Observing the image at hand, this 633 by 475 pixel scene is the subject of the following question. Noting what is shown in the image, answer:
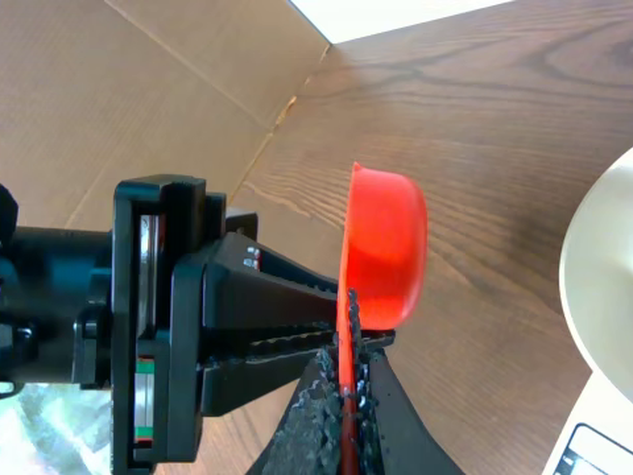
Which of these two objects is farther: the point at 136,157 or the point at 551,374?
the point at 136,157

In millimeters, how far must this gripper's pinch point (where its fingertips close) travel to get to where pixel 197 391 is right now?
65

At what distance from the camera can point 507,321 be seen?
0.326m

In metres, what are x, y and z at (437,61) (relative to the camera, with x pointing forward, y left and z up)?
(0.566, -0.163, 0.237)

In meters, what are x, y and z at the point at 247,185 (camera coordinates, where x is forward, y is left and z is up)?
(0.835, 0.133, 0.101)

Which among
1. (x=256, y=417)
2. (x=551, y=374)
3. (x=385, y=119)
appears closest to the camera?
(x=551, y=374)

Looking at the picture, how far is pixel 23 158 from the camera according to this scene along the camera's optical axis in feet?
2.242

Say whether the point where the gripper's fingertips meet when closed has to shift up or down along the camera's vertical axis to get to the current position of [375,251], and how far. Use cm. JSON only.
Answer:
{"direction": "up", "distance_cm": 3.0}

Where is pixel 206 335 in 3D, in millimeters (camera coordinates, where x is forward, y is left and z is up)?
(143, 36, -32)

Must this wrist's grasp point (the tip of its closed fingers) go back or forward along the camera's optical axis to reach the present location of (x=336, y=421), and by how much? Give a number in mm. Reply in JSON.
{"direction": "back", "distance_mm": 24}

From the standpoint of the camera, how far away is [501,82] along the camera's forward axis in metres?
0.458

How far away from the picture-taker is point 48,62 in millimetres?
665

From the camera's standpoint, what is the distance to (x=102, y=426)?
0.850m

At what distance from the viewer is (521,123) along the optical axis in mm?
410

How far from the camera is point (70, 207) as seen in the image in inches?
28.88

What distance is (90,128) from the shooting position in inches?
28.14

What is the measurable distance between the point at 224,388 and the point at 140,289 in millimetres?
43

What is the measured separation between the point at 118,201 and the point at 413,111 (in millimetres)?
484

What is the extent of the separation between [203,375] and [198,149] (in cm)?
72.1

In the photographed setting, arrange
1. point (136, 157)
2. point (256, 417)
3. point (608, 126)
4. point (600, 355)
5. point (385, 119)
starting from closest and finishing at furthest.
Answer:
point (600, 355), point (608, 126), point (256, 417), point (385, 119), point (136, 157)

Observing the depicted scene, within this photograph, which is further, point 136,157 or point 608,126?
point 136,157

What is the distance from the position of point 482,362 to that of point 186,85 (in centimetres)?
67.6

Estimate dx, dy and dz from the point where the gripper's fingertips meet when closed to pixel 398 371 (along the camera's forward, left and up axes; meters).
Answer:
(0.283, -0.070, -0.085)

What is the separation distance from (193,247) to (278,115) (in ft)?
2.464

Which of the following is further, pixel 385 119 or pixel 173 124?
pixel 173 124

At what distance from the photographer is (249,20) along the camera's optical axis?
78.8 cm

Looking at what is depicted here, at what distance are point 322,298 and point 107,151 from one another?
27.61 inches
